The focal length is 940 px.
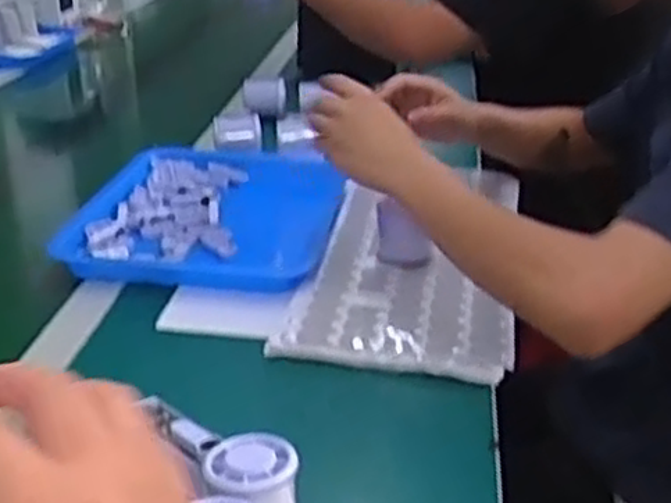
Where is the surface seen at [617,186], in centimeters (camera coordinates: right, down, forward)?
(35.0, -8.0, 115.5)

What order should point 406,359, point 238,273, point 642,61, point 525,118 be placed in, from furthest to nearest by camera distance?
point 525,118 → point 642,61 → point 238,273 → point 406,359

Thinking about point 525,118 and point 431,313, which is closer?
point 431,313

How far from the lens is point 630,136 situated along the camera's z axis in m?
1.086

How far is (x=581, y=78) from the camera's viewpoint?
1140mm

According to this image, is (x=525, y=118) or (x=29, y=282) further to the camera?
(x=29, y=282)

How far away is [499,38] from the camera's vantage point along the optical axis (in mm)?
1243

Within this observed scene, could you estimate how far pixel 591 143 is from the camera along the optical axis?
1129mm

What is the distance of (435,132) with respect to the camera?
40.51 inches

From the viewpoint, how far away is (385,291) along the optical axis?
885mm

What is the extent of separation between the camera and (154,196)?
1.060m

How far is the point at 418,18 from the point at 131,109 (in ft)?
3.469

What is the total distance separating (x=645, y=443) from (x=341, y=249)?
34.5cm

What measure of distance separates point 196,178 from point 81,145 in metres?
1.163

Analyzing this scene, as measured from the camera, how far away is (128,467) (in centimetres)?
30.9

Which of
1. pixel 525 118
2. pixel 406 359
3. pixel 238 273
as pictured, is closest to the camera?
pixel 406 359

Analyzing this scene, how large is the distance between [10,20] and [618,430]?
134.8 centimetres

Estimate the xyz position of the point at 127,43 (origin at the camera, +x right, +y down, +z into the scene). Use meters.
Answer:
(-0.463, -0.462, 2.100)

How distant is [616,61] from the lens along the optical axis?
3.431 ft

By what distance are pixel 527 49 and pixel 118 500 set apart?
1.024 meters

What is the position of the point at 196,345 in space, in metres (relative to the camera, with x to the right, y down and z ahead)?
(-0.121, 0.082, 0.823)

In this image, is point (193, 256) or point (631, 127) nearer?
point (193, 256)

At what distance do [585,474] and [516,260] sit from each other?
0.296m
